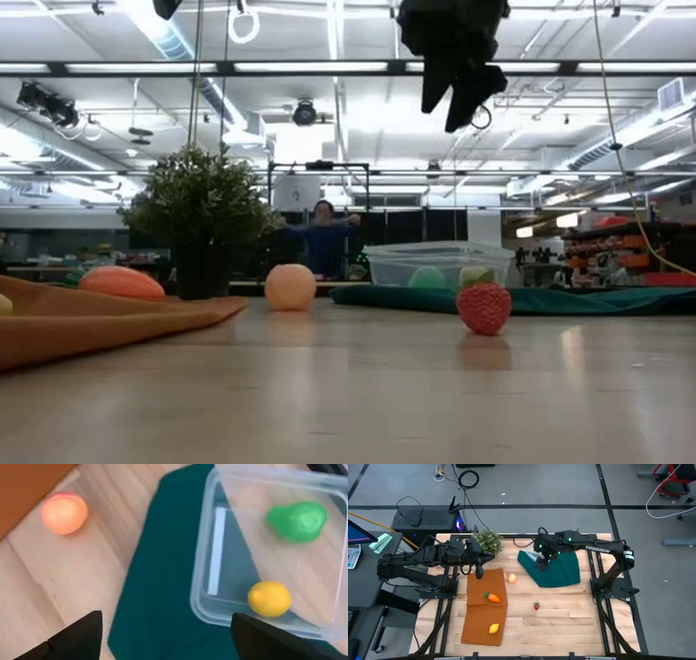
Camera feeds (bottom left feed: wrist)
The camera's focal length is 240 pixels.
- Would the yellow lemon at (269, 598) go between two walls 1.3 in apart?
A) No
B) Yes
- A)
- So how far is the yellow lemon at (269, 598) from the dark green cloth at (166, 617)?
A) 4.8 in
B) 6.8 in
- A)
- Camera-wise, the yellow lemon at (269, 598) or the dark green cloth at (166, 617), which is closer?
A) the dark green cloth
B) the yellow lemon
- B)
